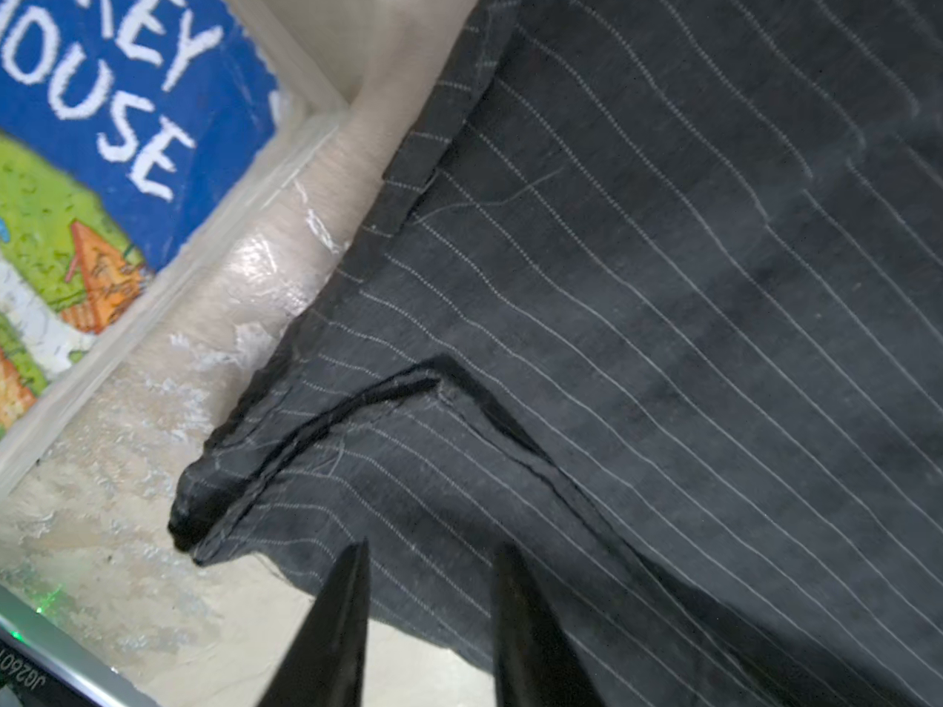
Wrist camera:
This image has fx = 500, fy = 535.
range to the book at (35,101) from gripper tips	12.9 centimetres.
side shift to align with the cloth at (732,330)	9.0 centimetres right.
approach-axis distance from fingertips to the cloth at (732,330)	6.3 centimetres.
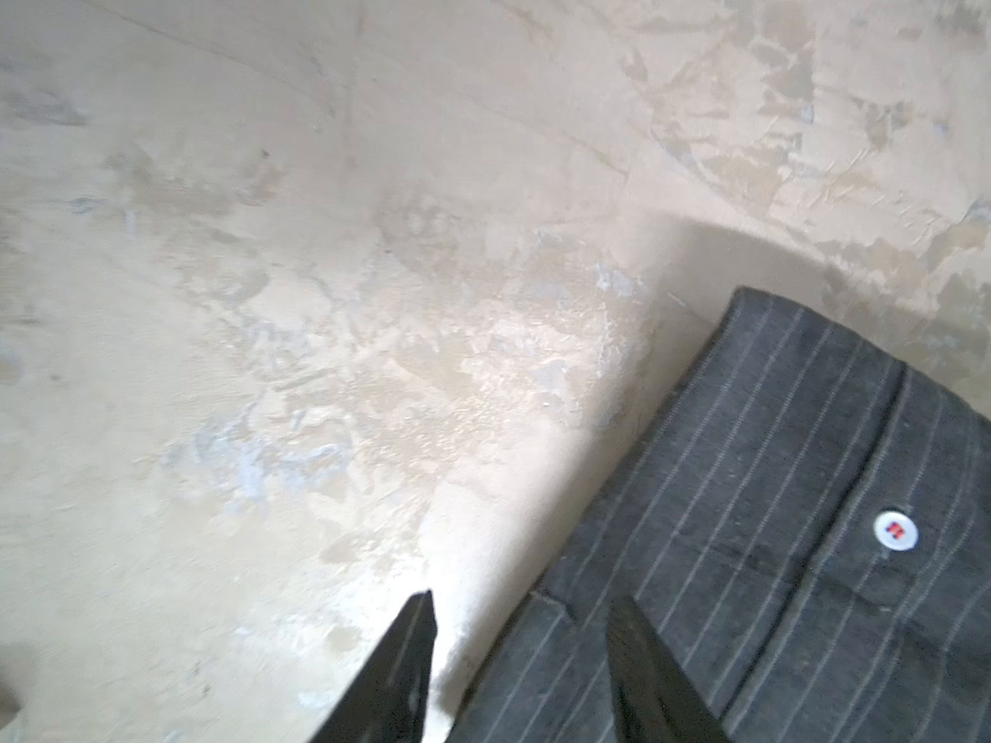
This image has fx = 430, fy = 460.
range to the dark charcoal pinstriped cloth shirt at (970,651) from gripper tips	18.8 centimetres.
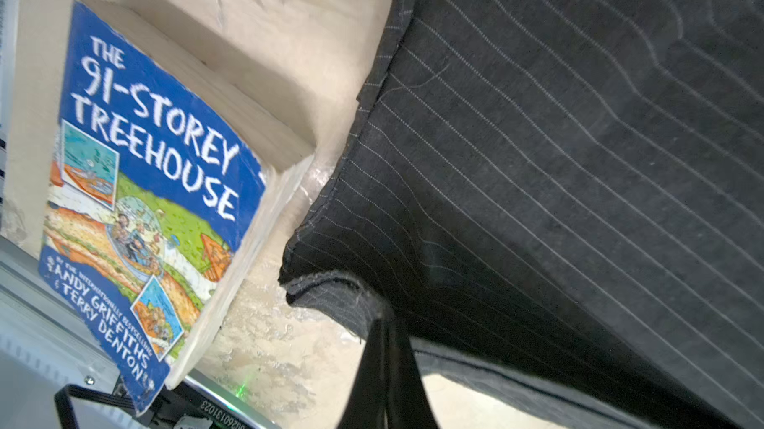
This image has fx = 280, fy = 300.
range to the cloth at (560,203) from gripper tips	10.5 centimetres.
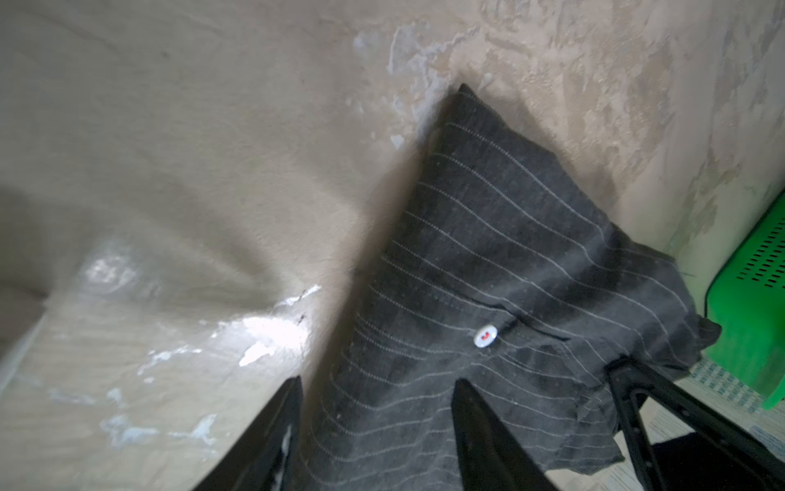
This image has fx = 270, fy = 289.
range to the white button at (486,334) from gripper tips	5.9 centimetres.
